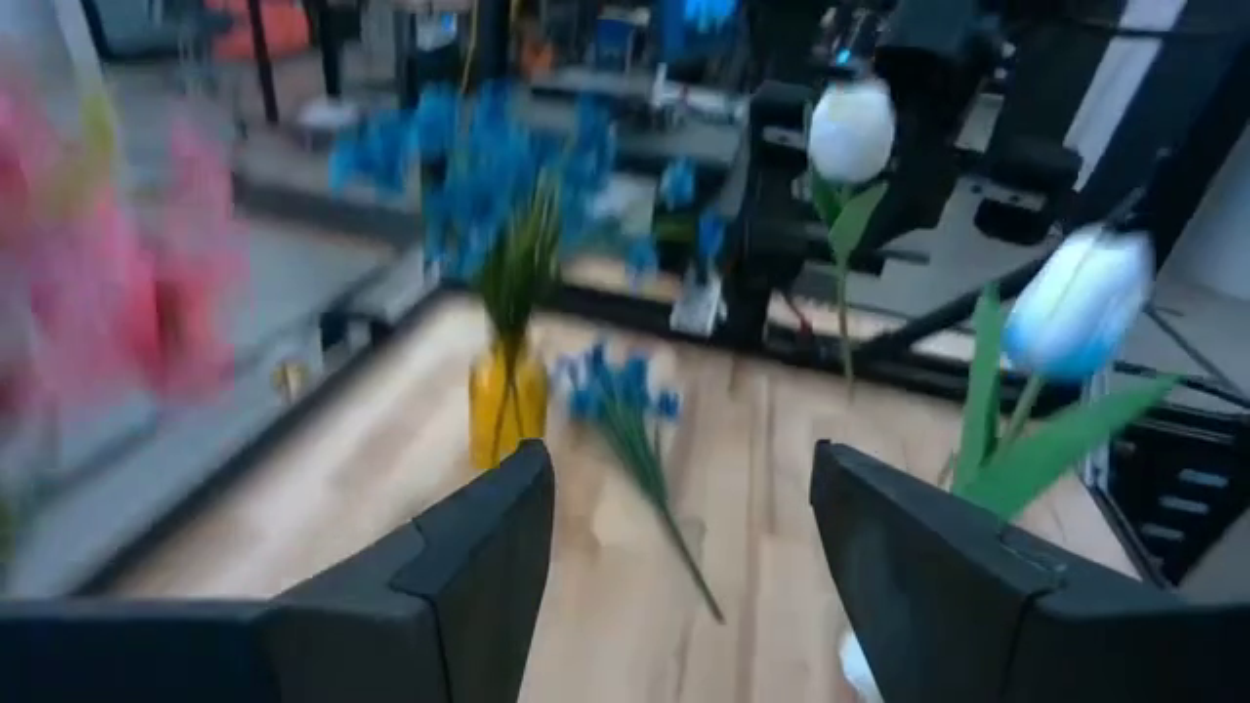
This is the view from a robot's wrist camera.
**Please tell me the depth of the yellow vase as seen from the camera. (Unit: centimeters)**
49.8 cm

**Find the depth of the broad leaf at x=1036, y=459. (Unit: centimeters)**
20.1 cm

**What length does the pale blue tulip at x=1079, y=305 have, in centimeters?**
5.0 cm

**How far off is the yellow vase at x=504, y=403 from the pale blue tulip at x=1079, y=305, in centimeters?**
38.9 cm

